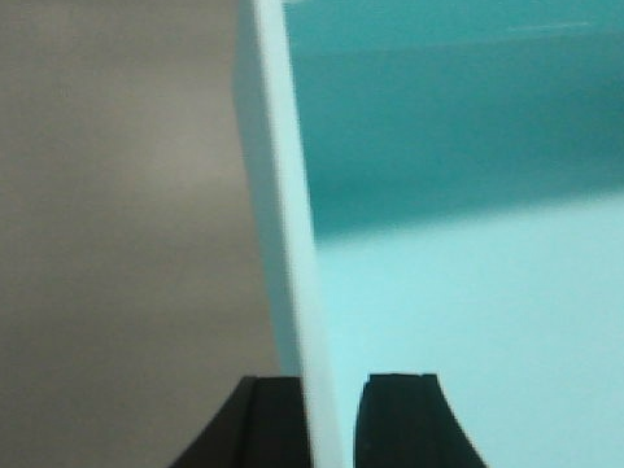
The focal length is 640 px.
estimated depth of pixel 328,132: 22 cm
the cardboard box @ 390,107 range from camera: no cardboard box in this image
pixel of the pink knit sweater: not in the image
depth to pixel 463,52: 22 cm
